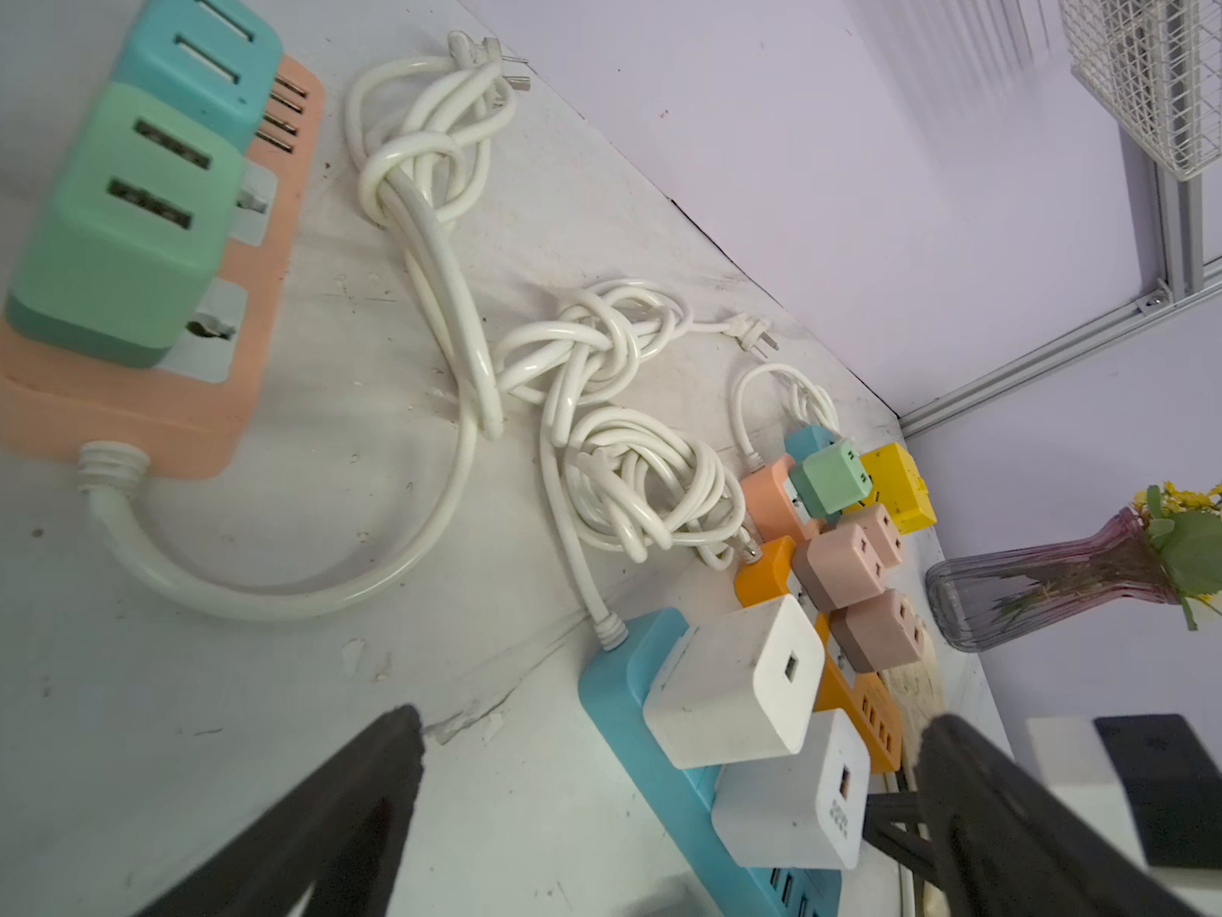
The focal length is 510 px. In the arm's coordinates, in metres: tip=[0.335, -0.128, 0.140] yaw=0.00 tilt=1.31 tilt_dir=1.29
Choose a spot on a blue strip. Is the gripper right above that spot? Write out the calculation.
Blue strip: pixel (622, 716)
Spot straight below the gripper: (394, 818)
Error right in the image ~ 0.071 m
Error up in the image ~ 0.038 m
Image right, in the arm's axes = (cos(yaw), sin(yaw)) = (cos(0.00), sin(0.00)) = (1.000, 0.000)
Image up, in the arm's axes = (-sin(yaw), cos(yaw)) = (0.000, 1.000)
Move = error right * image right + error up * image up = 0.071 * (1.000, 0.000) + 0.038 * (0.000, 1.000) = (0.071, 0.038) m
Goal = tip + move = (0.335, -0.128) + (0.071, 0.038) = (0.406, -0.090) m
Length of the move = sqrt(0.071**2 + 0.038**2) = 0.081 m
Lined up (within 0.02 m)? 0.081 >= 0.02, so no
